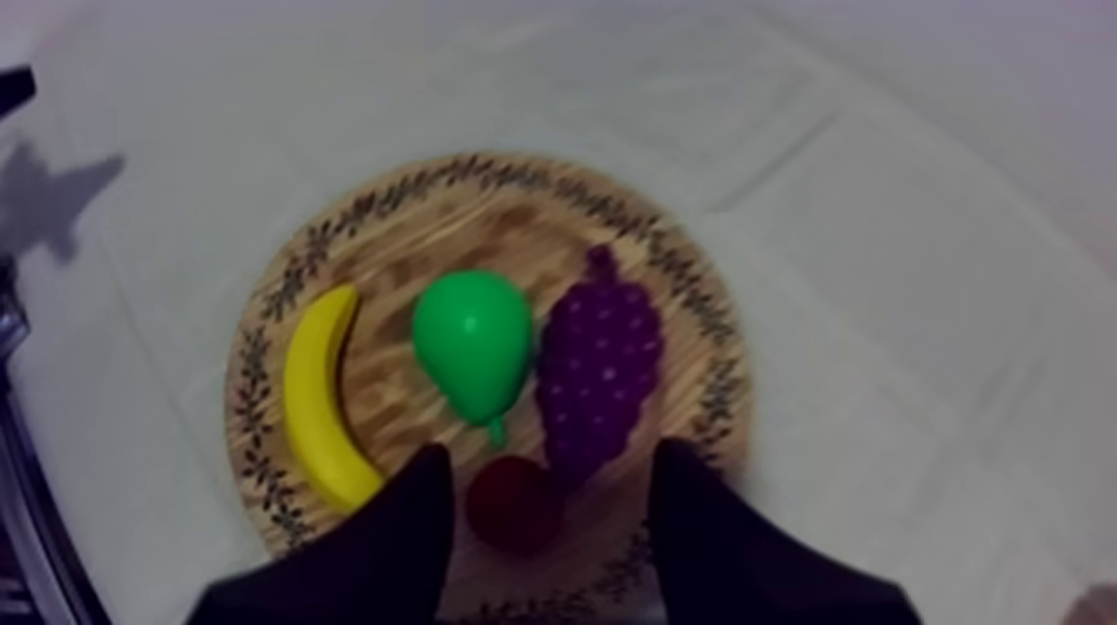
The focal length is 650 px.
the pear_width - 6 centimeters
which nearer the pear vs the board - the pear
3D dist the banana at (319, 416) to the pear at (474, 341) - 9 centimeters
